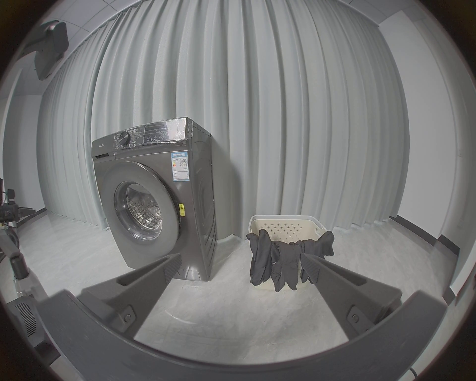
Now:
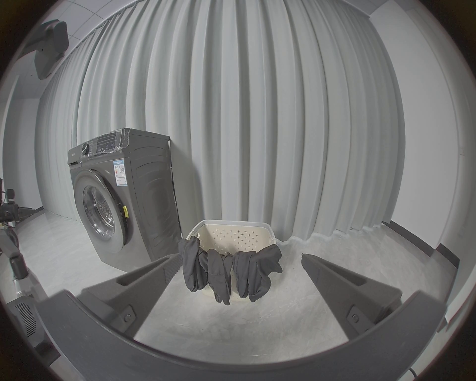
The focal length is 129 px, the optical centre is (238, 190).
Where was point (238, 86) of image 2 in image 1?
[279, 90]
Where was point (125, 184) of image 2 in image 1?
[186, 179]
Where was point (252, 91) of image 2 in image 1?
[289, 96]
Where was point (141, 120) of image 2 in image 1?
[172, 115]
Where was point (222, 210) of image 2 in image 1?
[256, 208]
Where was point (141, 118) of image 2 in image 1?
[172, 113]
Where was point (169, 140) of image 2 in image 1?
[211, 136]
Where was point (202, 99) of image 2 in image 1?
[245, 100]
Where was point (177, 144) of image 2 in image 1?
[218, 142]
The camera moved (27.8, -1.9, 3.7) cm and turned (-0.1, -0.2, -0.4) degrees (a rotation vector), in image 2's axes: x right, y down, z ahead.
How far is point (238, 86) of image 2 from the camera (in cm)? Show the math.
In image 1: (279, 90)
Lens distortion: too large to triangulate
Depth by eye ~ 66.0 cm
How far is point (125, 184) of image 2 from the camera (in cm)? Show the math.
In image 1: (186, 179)
Lens distortion: too large to triangulate
Depth by eye ~ 43.2 cm
